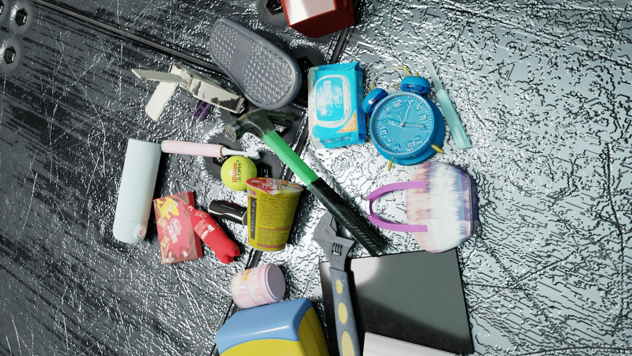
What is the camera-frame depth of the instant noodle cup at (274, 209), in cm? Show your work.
Edges: (272, 178), (272, 251)
True size across the line of sight ≈ 12.7 cm
Size in the image = 251 - 178 = 73 px
Focal length ≈ 450 px
Depth = focal length · true size / size in the image = 450 · 12.7 / 73 = 78.3 cm
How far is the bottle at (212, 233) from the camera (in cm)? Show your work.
Edges: (185, 204), (233, 259)
True size across the line of sight ≈ 13.8 cm
Size in the image = √((233 - 185)² + (259 - 204)²) = 73 px
Depth = focal length · true size / size in the image = 450 · 13.8 / 73 = 85.1 cm
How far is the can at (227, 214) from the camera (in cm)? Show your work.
Edges: (208, 205), (247, 217)
True size across the line of sight ≈ 7.6 cm
Size in the image = √((247 - 208)² + (217 - 205)²) = 41 px
Depth = focal length · true size / size in the image = 450 · 7.6 / 41 = 83.4 cm
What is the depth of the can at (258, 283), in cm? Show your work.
Edges: (230, 291), (285, 279)
True size across the line of sight ≈ 9.9 cm
Size in the image = √((285 - 230)² + (291 - 279)²) = 56 px
Depth = focal length · true size / size in the image = 450 · 9.9 / 56 = 79.6 cm
